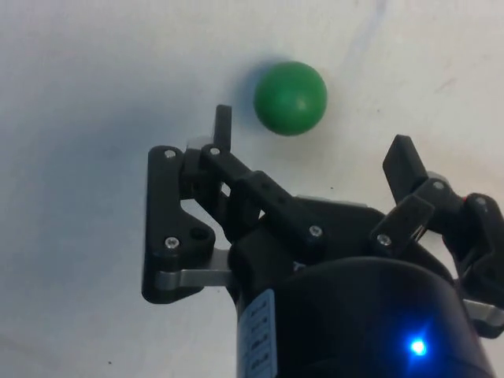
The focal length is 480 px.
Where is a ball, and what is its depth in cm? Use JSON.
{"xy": [291, 92], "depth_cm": 26.5}
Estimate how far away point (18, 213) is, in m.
0.36
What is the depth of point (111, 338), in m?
0.46
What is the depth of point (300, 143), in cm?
33.1
